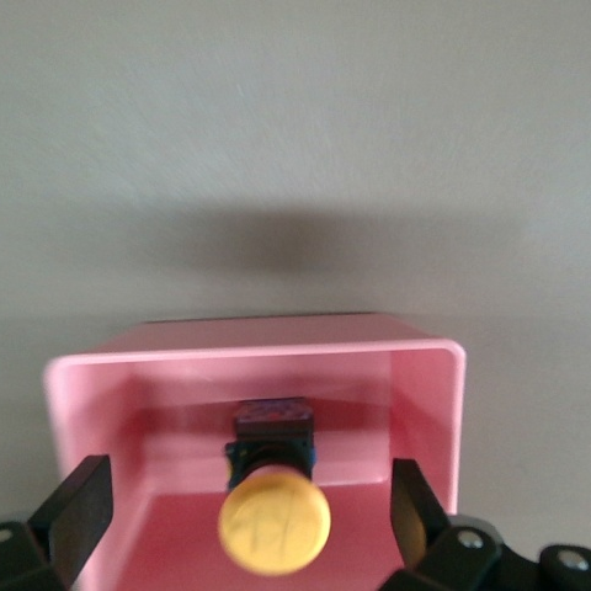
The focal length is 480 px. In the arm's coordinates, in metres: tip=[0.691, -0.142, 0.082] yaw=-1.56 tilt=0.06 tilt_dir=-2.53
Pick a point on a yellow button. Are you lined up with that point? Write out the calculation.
Yellow button: at (273, 521)
Spot straight below the gripper: (259, 386)
Offset right in the picture: about 0.006 m
Offset up in the picture: about -0.018 m
Picture right, in the arm's axes = (cos(yaw), sin(yaw)) = (cos(-1.56), sin(-1.56)) = (0.011, -1.000)
Picture up, in the arm's axes = (-sin(yaw), cos(yaw)) = (1.000, 0.011)
Move = offset right * picture right + offset up * picture up = 0.006 * (0.011, -1.000) + (-0.018) * (1.000, 0.011) = (-0.018, -0.006) m
Target = tip + move = (0.691, -0.142) + (-0.018, -0.006) = (0.673, -0.148) m
Distance to move = sqrt((-0.018)^2 + (-0.006)^2) = 0.019 m
Lined up (within 0.02 m)? 0.019 < 0.02, so yes
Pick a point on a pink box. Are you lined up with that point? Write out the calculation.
Pink box: at (261, 351)
Spot straight below the gripper: (259, 386)
Offset right in the picture: about 0.003 m
Offset up in the picture: about 0.038 m
Picture right, in the arm's axes = (cos(yaw), sin(yaw)) = (cos(-1.56), sin(-1.56)) = (0.011, -1.000)
Picture up, in the arm's axes = (-sin(yaw), cos(yaw)) = (1.000, 0.011)
Move = offset right * picture right + offset up * picture up = 0.003 * (0.011, -1.000) + 0.038 * (1.000, 0.011) = (0.038, -0.003) m
Target = tip + move = (0.691, -0.142) + (0.038, -0.003) = (0.729, -0.145) m
Distance to move = sqrt(0.038^2 + (-0.003)^2) = 0.038 m
Lined up (within 0.02 m)? 0.038 >= 0.02, so no
